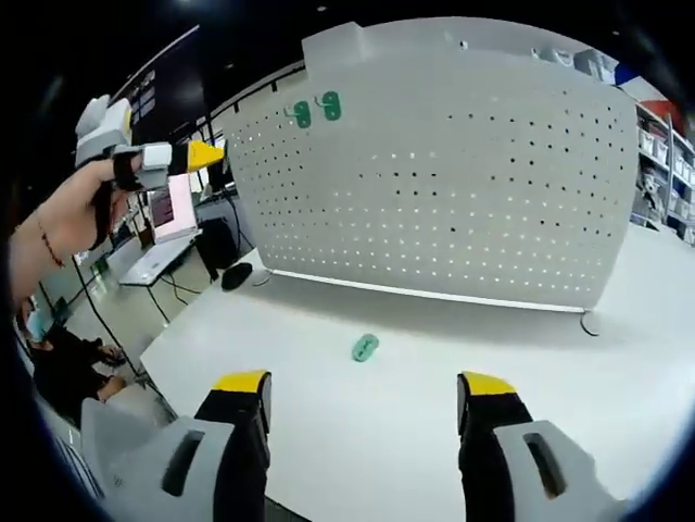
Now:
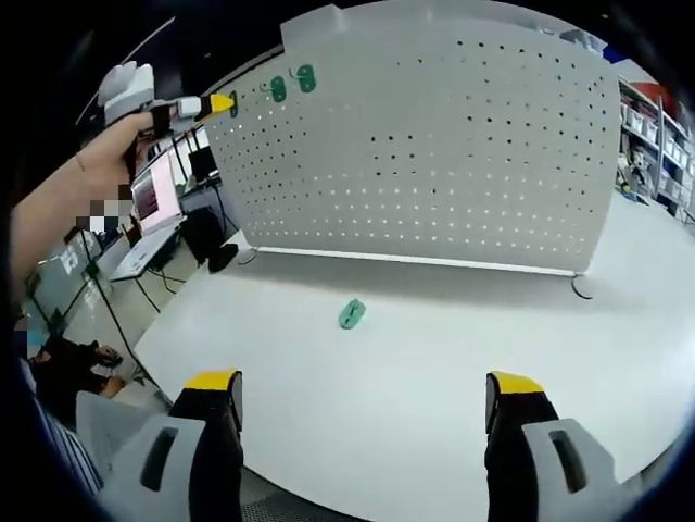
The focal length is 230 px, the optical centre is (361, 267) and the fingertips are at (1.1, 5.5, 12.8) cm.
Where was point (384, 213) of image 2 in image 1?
[403, 248]
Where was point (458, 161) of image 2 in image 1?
[476, 200]
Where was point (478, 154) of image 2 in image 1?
[495, 194]
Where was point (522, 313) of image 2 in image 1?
[530, 350]
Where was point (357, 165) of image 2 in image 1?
[377, 199]
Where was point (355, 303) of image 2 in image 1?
[369, 337]
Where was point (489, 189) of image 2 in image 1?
[504, 229]
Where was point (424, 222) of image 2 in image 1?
[441, 259]
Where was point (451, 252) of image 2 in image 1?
[463, 289]
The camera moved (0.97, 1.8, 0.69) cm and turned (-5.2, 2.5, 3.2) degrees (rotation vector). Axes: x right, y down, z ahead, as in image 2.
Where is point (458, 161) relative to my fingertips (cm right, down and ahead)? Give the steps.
Same point in image 1: (476, 200)
Lens distortion: too large to triangulate
Estimated depth: about 25.4 cm
Right of the camera: about 12.5 cm
Down from the camera: about -13.6 cm
From the fingertips = (right, down, depth) - fingertips = (12.5, -13.6, 25.4) - (1.1, 5.5, 12.8) = (11.4, -19.1, 12.6) cm
Between the fingers? no
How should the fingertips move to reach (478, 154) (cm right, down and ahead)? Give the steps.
Same point in image 1: (495, 194)
Lens distortion: too large to triangulate
Estimated depth: about 23.8 cm
Right of the camera: about 14.7 cm
Down from the camera: about -14.2 cm
From the fingertips = (right, down, depth) - fingertips = (14.7, -14.2, 23.8) - (1.1, 5.5, 12.8) = (13.6, -19.7, 11.0) cm
Between the fingers? no
